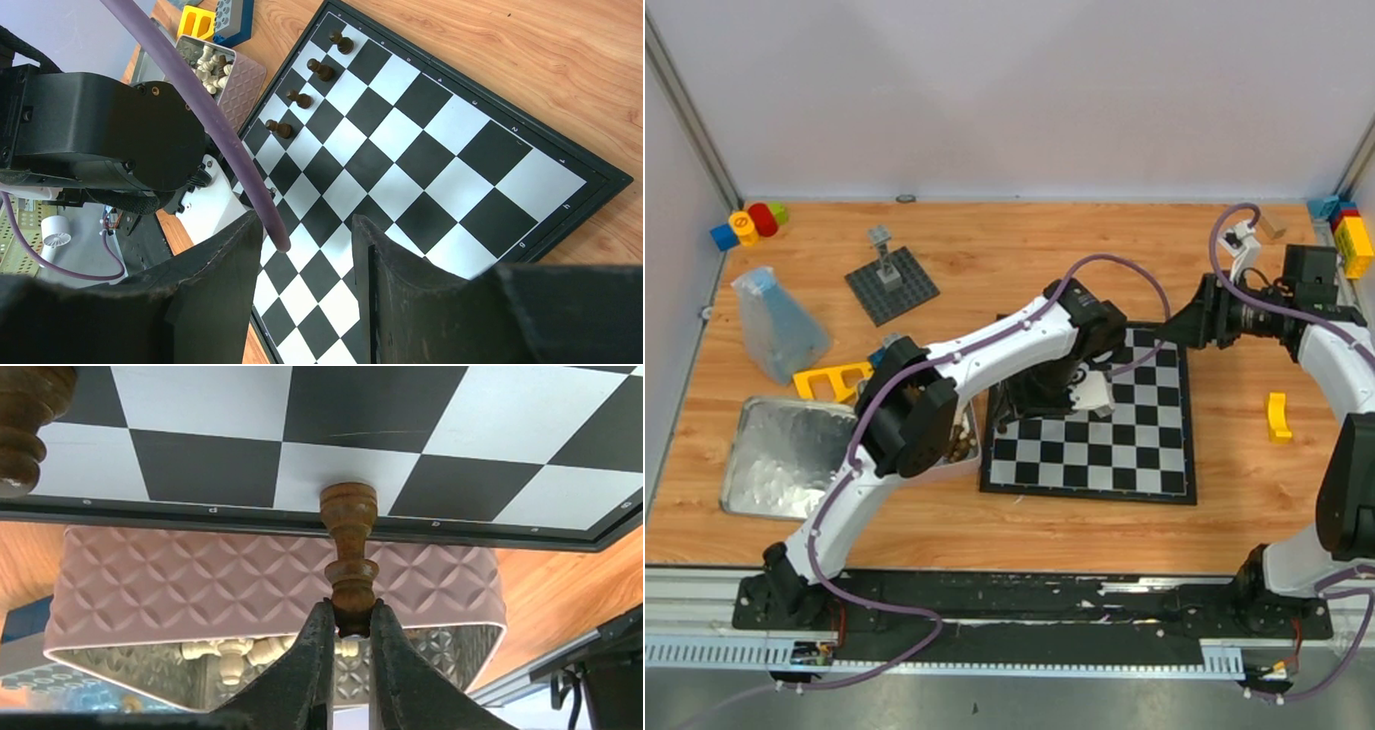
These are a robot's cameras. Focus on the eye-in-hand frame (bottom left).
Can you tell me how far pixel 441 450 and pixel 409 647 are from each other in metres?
0.05

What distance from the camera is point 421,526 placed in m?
0.17

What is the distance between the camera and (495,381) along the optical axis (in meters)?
0.11

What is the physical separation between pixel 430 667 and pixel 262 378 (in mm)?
67

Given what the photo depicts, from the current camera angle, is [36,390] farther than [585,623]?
No

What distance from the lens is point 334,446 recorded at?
13.3 centimetres

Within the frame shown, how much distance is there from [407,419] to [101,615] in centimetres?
13.3

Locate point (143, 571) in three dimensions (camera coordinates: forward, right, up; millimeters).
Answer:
(199, -65, -9)

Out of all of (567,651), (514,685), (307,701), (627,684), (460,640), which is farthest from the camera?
(514,685)

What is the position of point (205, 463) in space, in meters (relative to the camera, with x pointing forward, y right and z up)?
(0.140, -0.030, 0.022)

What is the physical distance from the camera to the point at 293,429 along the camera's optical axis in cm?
12.6

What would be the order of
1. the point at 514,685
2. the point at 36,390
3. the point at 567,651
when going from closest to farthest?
1. the point at 36,390
2. the point at 567,651
3. the point at 514,685

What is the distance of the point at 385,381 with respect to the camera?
0.364 feet

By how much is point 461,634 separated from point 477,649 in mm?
52

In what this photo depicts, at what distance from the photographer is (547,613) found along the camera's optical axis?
33.4cm

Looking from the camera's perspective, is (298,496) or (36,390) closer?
(36,390)

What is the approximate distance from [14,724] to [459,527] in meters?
0.16

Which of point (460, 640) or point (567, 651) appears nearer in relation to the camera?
point (460, 640)

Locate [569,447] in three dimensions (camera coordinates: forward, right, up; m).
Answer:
(0.132, 0.064, 0.026)

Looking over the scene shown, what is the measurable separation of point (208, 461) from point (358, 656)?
23.3 centimetres

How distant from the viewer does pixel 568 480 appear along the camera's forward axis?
0.483 ft

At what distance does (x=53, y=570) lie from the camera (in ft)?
0.85

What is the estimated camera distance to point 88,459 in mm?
138
